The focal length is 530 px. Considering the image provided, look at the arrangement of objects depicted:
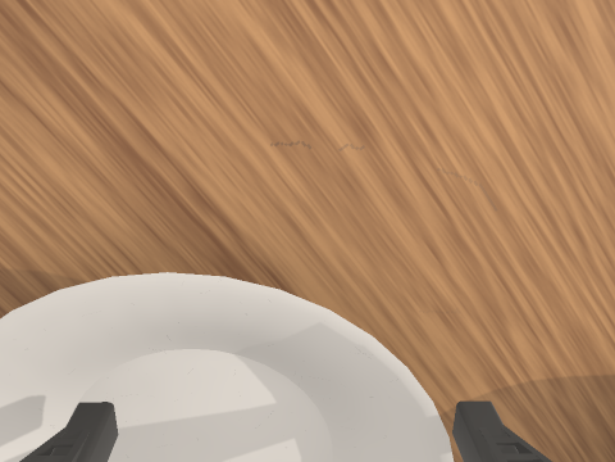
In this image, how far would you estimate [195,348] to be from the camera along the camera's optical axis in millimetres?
139

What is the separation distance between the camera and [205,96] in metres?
0.119

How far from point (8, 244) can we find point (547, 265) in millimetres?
138

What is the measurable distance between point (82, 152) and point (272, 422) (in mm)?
89

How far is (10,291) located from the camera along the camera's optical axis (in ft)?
0.446

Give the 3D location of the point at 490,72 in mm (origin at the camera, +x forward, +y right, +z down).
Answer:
(119, 41, -35)

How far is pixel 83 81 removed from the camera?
11.6 cm

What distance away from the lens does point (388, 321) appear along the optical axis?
14.3cm

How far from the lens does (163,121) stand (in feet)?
0.395

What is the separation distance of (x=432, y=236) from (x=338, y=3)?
0.060 metres

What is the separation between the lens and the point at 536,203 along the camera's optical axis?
13.2cm

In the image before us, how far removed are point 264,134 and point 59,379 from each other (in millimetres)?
83

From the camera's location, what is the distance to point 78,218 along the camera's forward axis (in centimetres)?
12.9

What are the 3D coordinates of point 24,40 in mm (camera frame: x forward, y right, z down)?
(113, -61, -41)

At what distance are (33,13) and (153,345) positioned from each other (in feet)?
0.271

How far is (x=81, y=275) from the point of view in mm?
135

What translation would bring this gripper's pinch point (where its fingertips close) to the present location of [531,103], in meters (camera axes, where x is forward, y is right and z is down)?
(-0.011, 0.057, -0.077)

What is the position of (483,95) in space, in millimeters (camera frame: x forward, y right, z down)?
(121, 40, -31)
